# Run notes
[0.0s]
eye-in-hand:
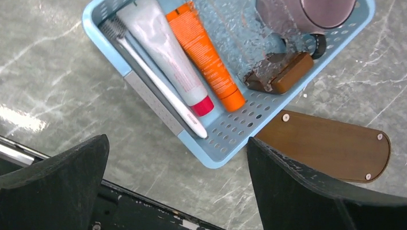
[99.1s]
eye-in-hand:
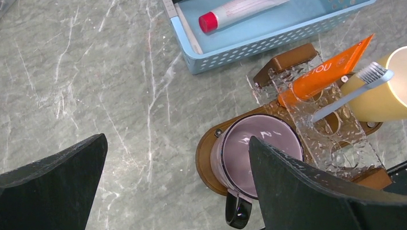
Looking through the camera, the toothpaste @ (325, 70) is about 10.4 inches away.
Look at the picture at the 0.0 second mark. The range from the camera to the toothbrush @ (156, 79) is 11.9 inches.
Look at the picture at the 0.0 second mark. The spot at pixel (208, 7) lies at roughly 11.8 inches from the camera.
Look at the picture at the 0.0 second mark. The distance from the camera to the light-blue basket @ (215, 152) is 11.8 inches.
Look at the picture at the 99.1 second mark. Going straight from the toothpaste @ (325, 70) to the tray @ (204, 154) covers 7.0 inches.
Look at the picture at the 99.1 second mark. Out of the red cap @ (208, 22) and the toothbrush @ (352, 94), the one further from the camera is the red cap.
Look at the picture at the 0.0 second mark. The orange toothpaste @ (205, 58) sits 12.3 inches from the camera.
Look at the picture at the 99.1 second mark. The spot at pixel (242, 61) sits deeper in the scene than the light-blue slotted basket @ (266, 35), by 3.1 inches.
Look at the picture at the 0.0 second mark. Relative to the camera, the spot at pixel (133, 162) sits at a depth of 13.0 inches.
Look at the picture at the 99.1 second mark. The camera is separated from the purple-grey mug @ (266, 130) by 11.8 inches.
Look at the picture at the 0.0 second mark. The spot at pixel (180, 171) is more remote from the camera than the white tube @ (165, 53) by 2.5 inches.
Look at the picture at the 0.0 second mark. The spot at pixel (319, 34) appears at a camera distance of 12.0 inches.
